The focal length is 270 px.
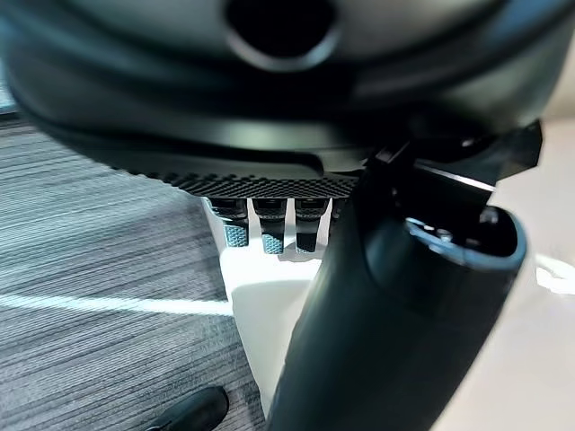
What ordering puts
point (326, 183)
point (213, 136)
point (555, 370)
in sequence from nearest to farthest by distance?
point (213, 136), point (326, 183), point (555, 370)

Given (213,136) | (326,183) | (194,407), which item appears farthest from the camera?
(194,407)

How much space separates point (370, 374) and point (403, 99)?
0.061 meters

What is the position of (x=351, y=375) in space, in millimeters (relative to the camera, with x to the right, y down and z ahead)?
(13, 37, 67)

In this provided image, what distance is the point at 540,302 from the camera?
0.228m

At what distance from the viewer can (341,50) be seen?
45 millimetres

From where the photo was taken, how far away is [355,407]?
7.0cm

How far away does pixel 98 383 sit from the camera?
0.517 metres

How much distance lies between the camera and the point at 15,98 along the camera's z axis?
49mm

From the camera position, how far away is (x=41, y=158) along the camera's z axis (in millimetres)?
610

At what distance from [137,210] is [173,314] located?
248mm

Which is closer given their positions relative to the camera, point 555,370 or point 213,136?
point 213,136

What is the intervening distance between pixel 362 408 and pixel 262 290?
0.496 ft

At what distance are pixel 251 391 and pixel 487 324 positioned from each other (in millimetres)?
610

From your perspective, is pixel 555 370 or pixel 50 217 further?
pixel 50 217

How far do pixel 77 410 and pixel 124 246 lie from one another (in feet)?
1.035

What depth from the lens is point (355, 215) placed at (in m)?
0.065

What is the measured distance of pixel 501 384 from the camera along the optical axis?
0.206 m

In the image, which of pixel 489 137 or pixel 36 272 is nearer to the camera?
pixel 489 137

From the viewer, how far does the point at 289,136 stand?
55 mm

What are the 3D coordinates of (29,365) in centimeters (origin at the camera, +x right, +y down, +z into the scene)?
(-51.1, 26.2, 50.3)

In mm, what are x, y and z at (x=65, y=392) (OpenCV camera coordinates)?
(-440, 312, 504)

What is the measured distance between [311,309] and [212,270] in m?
0.575
